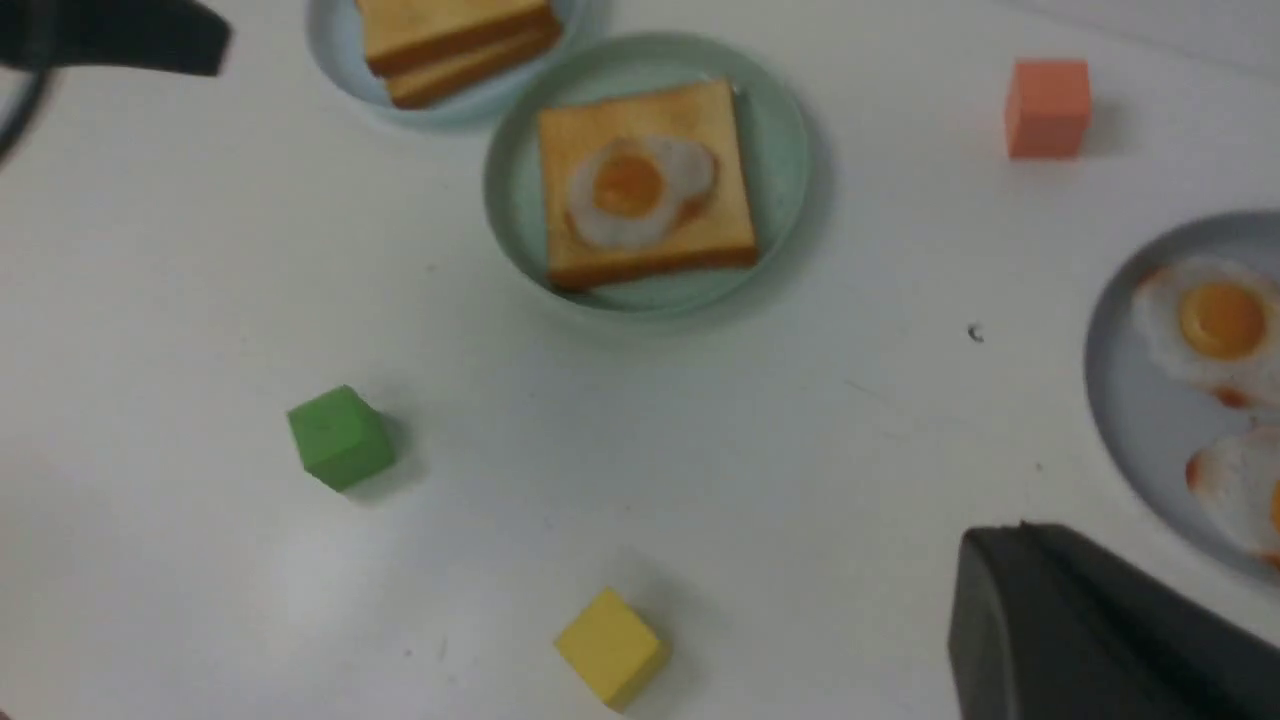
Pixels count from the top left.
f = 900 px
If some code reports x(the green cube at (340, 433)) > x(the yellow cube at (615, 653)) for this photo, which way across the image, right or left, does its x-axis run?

left

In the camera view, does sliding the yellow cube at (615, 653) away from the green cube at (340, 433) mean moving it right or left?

right

